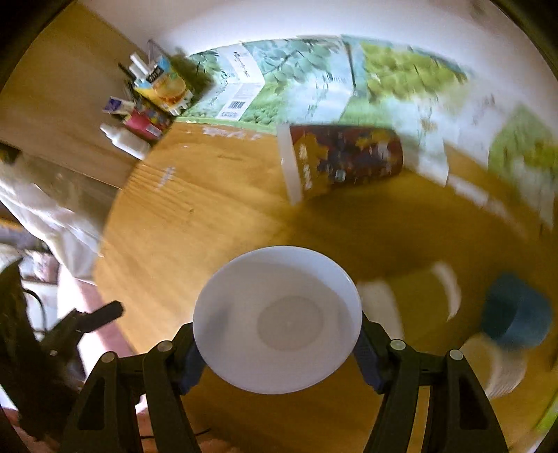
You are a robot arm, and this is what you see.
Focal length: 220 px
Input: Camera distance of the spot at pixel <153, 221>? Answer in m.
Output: 0.324
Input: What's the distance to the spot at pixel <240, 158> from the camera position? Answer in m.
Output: 0.278
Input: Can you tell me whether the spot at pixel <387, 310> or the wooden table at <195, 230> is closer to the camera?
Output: spot at pixel <387, 310>
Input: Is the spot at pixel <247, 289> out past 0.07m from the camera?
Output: Yes
